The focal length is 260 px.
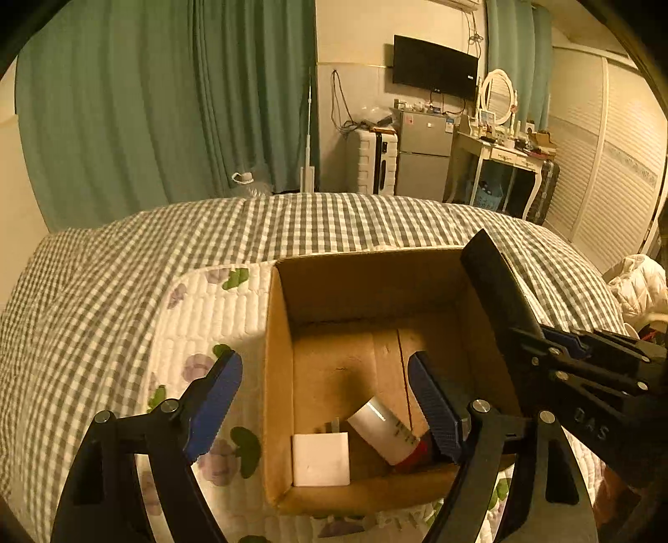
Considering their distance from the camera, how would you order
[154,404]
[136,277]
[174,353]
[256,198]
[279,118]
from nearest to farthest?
[154,404]
[174,353]
[136,277]
[256,198]
[279,118]

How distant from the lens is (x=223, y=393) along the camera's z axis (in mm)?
89

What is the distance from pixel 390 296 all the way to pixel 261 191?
137.0 centimetres

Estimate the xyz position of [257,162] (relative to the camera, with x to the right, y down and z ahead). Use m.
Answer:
(-0.545, -1.007, 1.876)

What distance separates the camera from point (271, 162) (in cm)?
188.4

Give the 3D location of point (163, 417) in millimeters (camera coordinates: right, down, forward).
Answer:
(-52, 43, 63)

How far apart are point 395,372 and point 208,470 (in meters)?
0.21

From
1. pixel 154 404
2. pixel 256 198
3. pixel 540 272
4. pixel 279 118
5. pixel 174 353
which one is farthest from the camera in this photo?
pixel 279 118

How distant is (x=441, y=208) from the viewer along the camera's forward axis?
0.47 meters

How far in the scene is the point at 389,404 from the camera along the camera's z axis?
230 millimetres

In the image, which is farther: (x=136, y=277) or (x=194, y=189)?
(x=194, y=189)

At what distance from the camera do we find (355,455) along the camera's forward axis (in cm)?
19.8

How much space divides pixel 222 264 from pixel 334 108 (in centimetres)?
181.7

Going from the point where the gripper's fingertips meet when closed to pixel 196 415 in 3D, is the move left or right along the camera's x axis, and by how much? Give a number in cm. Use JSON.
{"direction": "left", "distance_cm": 4.0}

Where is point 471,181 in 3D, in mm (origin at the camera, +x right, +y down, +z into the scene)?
(1139, -808, 1636)

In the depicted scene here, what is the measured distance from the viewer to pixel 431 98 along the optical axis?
4.868ft

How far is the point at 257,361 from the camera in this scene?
25.6 cm

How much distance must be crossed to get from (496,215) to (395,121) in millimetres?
1304

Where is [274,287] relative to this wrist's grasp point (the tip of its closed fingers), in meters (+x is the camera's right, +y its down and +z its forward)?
(-0.037, -0.034, 0.061)

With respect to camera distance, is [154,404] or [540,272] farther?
[540,272]

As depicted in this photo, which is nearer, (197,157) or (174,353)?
(174,353)

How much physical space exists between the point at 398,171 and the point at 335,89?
801mm

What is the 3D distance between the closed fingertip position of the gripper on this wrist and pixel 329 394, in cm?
13.2

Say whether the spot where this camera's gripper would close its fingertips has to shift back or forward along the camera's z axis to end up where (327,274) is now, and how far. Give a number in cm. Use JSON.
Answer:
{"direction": "forward", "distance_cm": 8.9}

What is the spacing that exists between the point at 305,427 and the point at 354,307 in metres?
0.13

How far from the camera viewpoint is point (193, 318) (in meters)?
0.28

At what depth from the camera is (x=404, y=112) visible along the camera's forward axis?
1.31m
